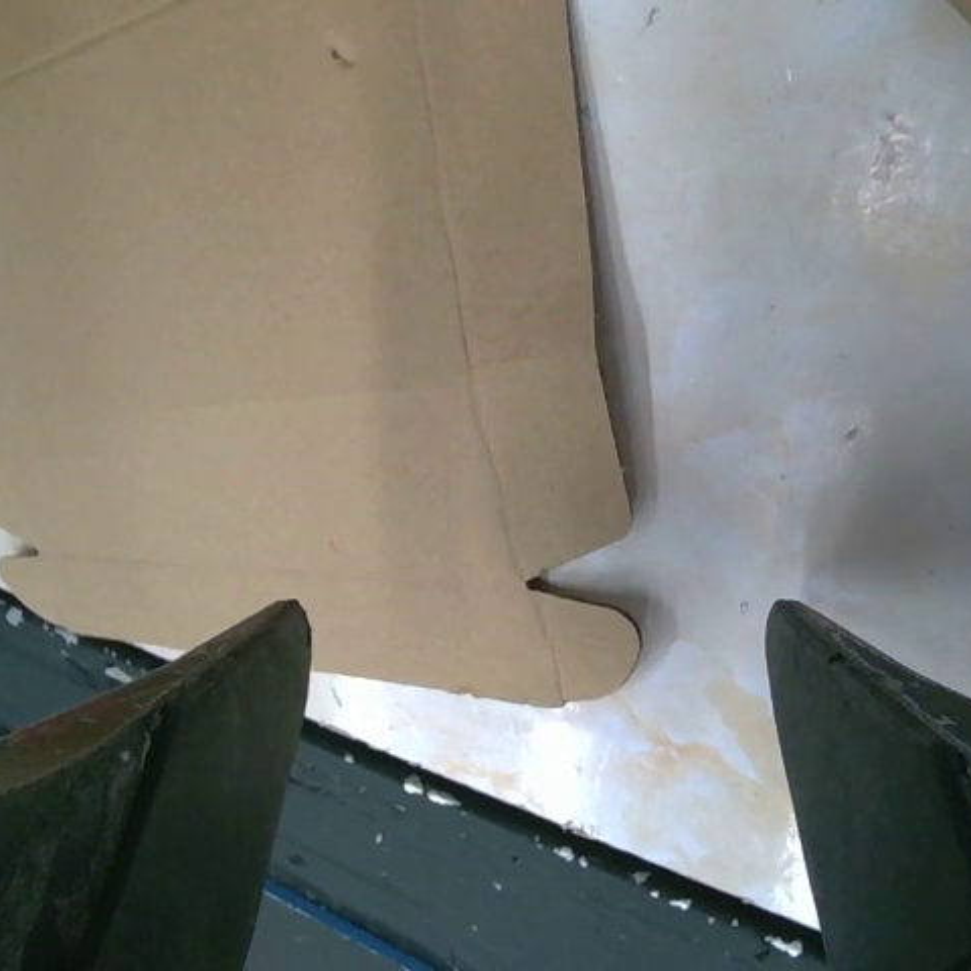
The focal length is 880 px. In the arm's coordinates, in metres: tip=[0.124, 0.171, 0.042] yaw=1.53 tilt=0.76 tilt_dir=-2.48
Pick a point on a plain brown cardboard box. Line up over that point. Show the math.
Plain brown cardboard box: at (229, 201)
Where the gripper would land: (624, 552)
Gap right in the picture ≈ -0.100 m
Gap up in the picture ≈ 0.066 m
Picture right, in the arm's axes = (cos(yaw), sin(yaw)) = (cos(1.53), sin(1.53)) = (0.041, 0.999)
Picture up, in the arm's axes = (-sin(yaw), cos(yaw)) = (-0.999, 0.041)
Move = gap right · picture right + gap up · picture up = -0.100 · (0.041, 0.999) + 0.066 · (-0.999, 0.041) = (-0.070, -0.097) m
Goal = tip + move = (0.124, 0.171) + (-0.070, -0.097) = (0.054, 0.074) m
Distance to move = √((-0.070)² + (-0.097)²) = 0.120 m
Already lined up (within 0.02 m)? 0.120 ≥ 0.02, so no
